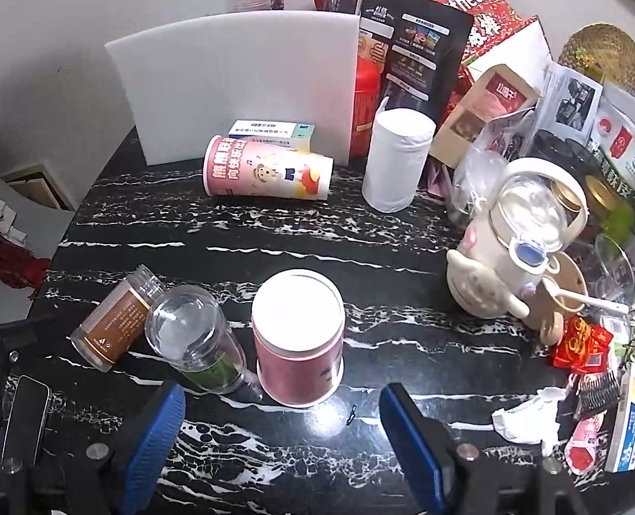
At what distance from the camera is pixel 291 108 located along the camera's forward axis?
0.42 meters

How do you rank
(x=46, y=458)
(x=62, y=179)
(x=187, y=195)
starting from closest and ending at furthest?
(x=46, y=458), (x=187, y=195), (x=62, y=179)

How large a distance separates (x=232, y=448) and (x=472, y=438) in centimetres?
25.2

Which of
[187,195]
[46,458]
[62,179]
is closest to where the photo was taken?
[46,458]

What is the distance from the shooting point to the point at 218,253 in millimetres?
394

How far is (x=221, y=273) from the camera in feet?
1.24

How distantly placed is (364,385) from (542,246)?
220mm

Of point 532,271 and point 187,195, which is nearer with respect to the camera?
point 532,271

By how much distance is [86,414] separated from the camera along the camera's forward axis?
0.26 meters

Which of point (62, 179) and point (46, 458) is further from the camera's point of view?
point (62, 179)

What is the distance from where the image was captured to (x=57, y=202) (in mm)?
844

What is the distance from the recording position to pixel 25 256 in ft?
2.17

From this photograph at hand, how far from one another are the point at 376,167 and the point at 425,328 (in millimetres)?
206

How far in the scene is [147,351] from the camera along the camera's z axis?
31.5 cm

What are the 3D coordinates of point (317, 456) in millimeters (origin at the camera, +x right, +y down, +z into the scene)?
(4, 188, 263)

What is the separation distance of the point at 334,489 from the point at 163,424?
0.24 metres

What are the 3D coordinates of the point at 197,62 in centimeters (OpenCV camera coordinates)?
(-15.2, -27.4, 36.0)

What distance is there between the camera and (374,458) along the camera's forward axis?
263mm

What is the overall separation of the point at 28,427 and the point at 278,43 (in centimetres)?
57.6

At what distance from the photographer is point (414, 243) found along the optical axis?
41.4 cm

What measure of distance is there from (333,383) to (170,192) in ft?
1.23

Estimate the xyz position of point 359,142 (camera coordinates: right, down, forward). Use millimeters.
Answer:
(67, -180, 474)

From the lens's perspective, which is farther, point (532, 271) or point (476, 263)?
point (476, 263)
